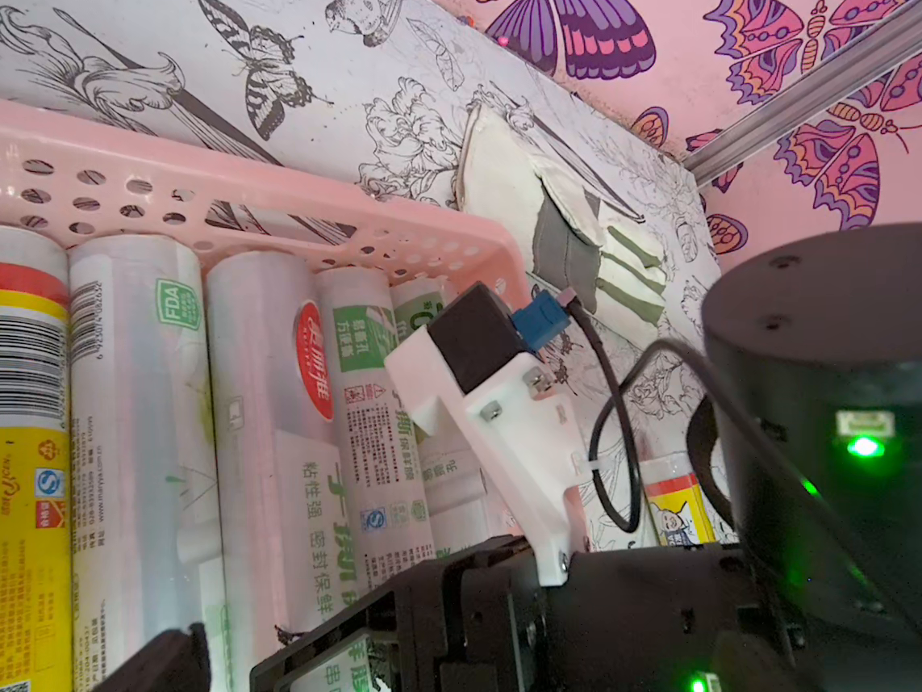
In the approach direction, what's the distance between the fingertips and the white roll at [147, 501]? Give it in metres.
Answer: 0.085 metres
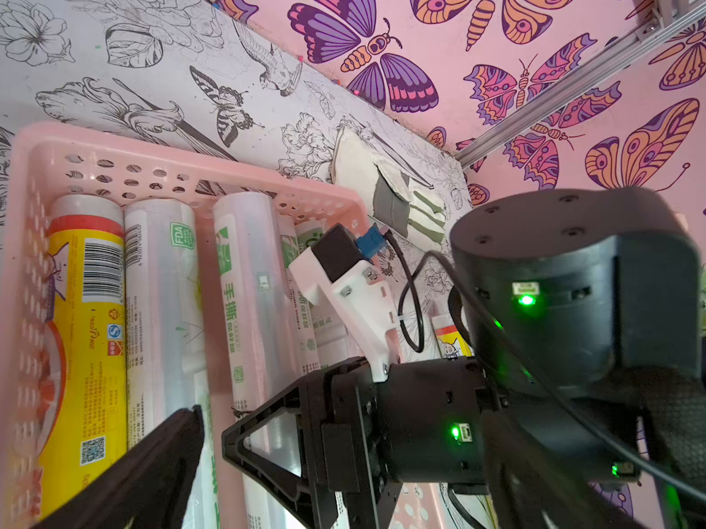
In the approach direction, what's the distance between the fingertips and the pink basket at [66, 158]? Give it in metres.
Answer: 0.120 metres
